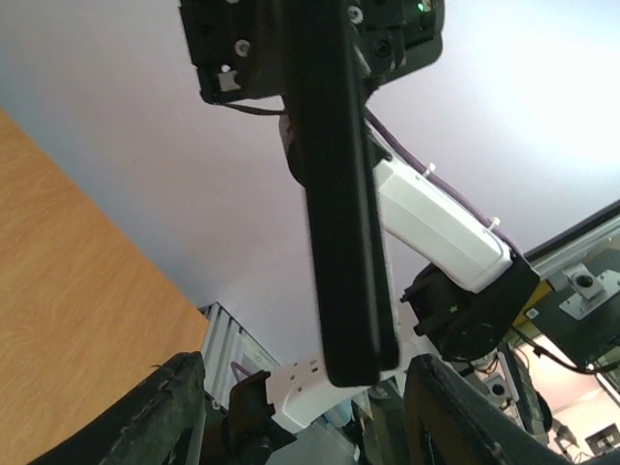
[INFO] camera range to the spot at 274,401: 19.2 inches.
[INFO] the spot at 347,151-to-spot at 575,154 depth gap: 25.0 inches.
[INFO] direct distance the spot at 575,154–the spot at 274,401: 24.4 inches.
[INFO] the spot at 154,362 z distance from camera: 23.2 inches.
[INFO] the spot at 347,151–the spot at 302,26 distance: 1.0 inches.
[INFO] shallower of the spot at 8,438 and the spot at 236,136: The spot at 8,438.
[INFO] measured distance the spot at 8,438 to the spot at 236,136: 18.9 inches.
